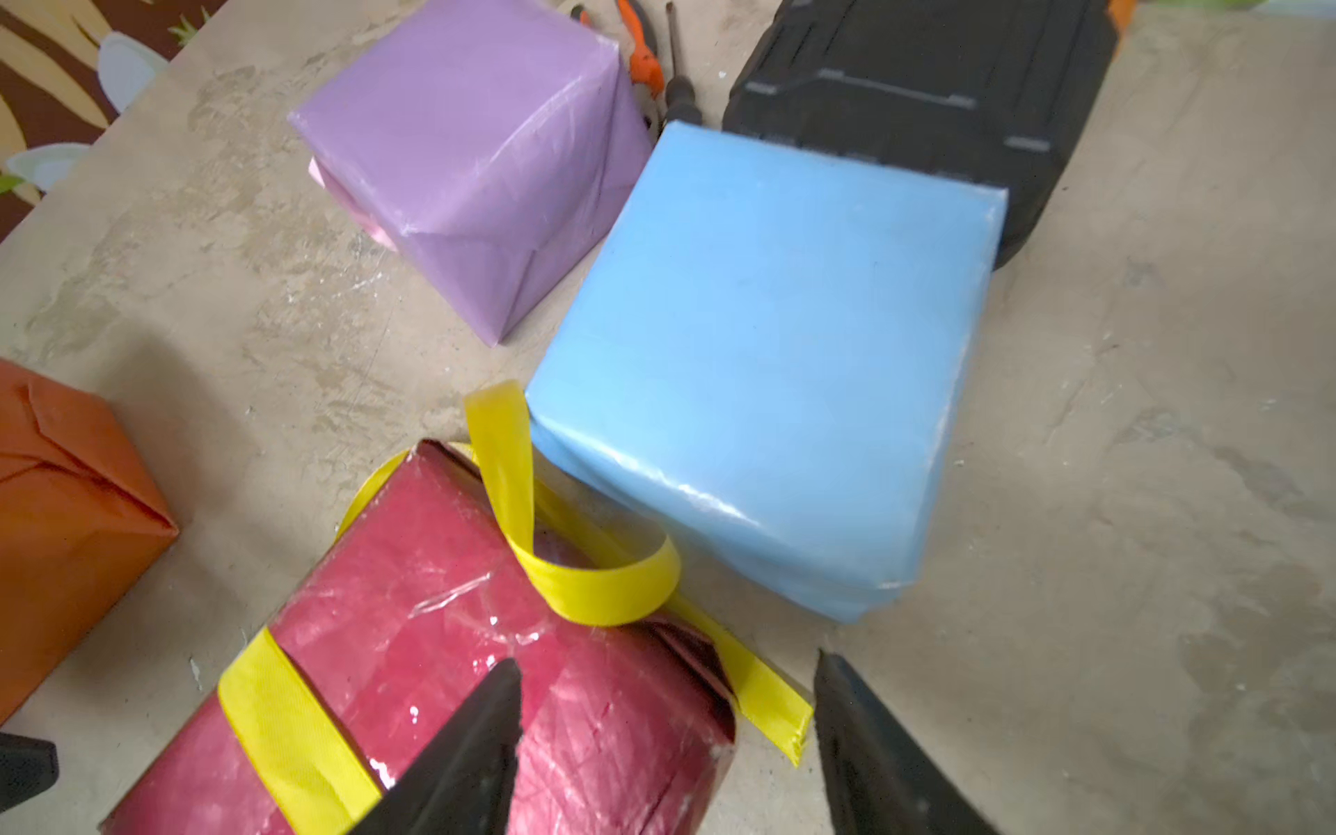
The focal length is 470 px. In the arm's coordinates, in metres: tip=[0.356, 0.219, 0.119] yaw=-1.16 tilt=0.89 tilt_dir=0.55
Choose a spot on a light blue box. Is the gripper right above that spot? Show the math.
Light blue box: at (744, 390)
Going straight down, the gripper lands at: (690, 671)
Gap right in the image ~ 0.020 m
Gap up in the image ~ 0.073 m
Image right, in the arm's axes = (cos(yaw), sin(yaw)) = (cos(-1.16), sin(-1.16)) = (0.399, -0.917)
Image up, in the arm's axes = (-sin(yaw), cos(yaw)) = (0.917, 0.399)
Move = gap right * image right + gap up * image up = 0.020 * (0.399, -0.917) + 0.073 * (0.917, 0.399) = (0.075, 0.011) m
New position = tip + move = (0.356, 0.219) + (0.075, 0.011) = (0.431, 0.230) m
Length of the move = sqrt(0.075**2 + 0.011**2) = 0.076 m
Lined up (within 0.02 m)? 0.076 >= 0.02, so no
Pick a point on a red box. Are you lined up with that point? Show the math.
Red box: at (419, 604)
Going straight down, the gripper lands at: (690, 671)
Gap right in the image ~ -0.079 m
Gap up in the image ~ 0.016 m
Image right, in the arm's axes = (cos(yaw), sin(yaw)) = (cos(-1.16), sin(-1.16)) = (0.399, -0.917)
Image up, in the arm's axes = (-sin(yaw), cos(yaw)) = (0.917, 0.399)
Move = gap right * image right + gap up * image up = -0.079 * (0.399, -0.917) + 0.016 * (0.917, 0.399) = (-0.017, 0.079) m
New position = tip + move = (0.356, 0.219) + (-0.017, 0.079) = (0.339, 0.298) m
Length of the move = sqrt((-0.017)**2 + 0.079**2) = 0.081 m
Lined up (within 0.02 m)? 0.081 >= 0.02, so no
